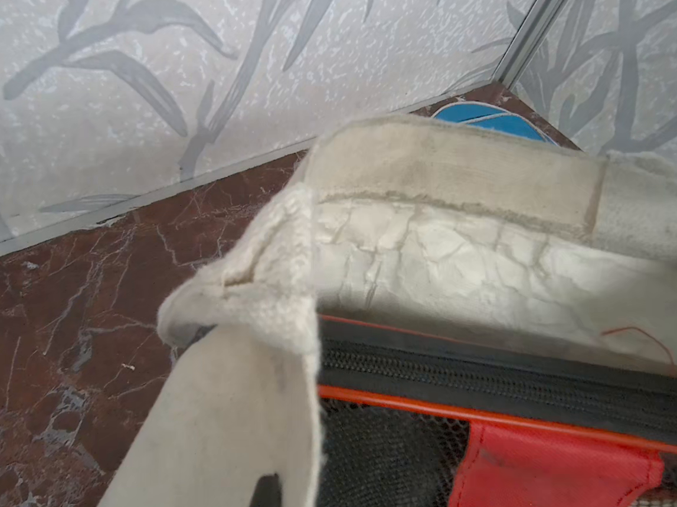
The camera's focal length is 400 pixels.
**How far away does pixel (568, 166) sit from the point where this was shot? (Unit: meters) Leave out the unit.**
0.157

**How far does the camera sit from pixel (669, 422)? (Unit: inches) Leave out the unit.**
5.1

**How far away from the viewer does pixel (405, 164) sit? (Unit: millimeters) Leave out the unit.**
147

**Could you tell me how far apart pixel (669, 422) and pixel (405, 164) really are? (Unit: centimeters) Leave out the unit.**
10.7

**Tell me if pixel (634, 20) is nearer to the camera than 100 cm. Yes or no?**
yes

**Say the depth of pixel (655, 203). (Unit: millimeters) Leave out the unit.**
156

